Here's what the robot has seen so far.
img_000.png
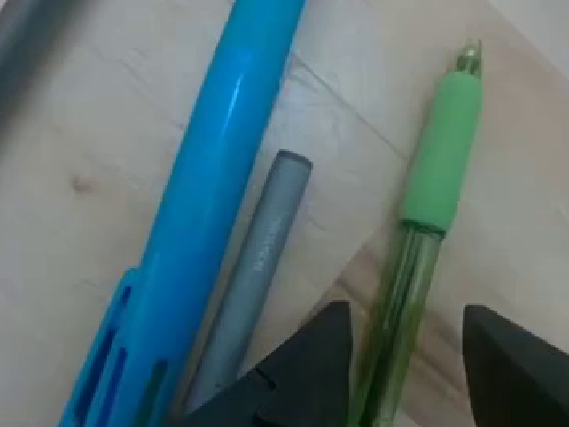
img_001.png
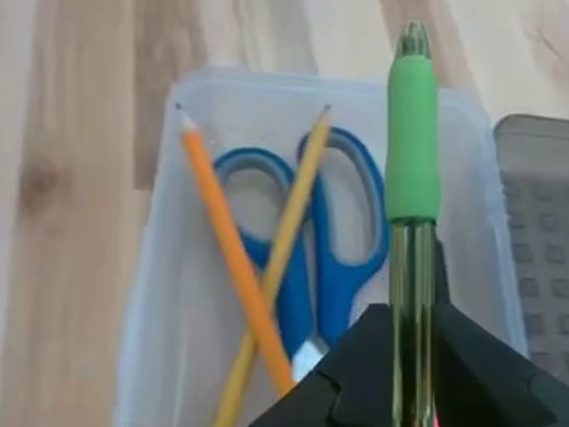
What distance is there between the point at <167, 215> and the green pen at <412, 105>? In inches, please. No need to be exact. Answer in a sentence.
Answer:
The point at <167, 215> and the green pen at <412, 105> are 5 inches apart.
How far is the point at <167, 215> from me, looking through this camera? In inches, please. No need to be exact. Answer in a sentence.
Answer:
Measured from the camera, the point at <167, 215> is 8 inches away.
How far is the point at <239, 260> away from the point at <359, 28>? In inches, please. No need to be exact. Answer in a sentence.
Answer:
The distance from the point at <239, 260> to the point at <359, 28> is 6 inches.
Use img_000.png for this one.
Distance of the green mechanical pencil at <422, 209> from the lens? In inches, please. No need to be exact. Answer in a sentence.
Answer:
From the look of it, the green mechanical pencil at <422, 209> is 4 inches from the camera.
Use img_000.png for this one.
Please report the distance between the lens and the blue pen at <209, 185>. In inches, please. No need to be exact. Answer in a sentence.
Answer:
The camera is separated from the blue pen at <209, 185> by 4 inches.
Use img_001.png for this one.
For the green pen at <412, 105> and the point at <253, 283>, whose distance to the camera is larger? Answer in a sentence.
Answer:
Seen from the camera, of the green pen at <412, 105> and the point at <253, 283> the further one is the point at <253, 283>.
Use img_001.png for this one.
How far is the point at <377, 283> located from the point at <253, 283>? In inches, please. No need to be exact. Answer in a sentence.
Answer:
distance from the point at <377, 283> to the point at <253, 283> is roughly 2 inches
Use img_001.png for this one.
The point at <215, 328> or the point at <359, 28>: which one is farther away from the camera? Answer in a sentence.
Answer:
As for the point at <215, 328> and the point at <359, 28>, the farther away is the point at <359, 28>.
